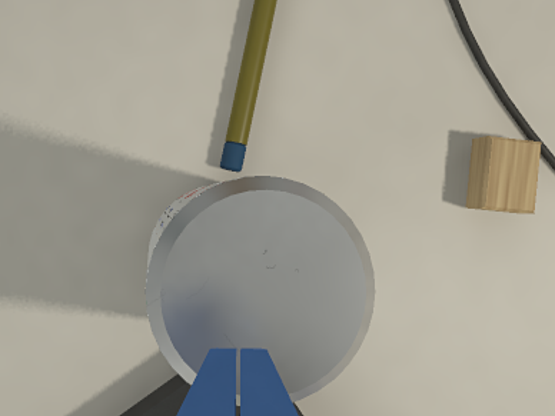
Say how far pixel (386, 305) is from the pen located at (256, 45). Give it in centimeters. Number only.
13.6
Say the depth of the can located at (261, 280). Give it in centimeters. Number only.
18.3
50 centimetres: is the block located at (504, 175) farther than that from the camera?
nope
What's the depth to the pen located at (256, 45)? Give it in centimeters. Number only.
29.4
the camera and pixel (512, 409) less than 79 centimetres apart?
yep
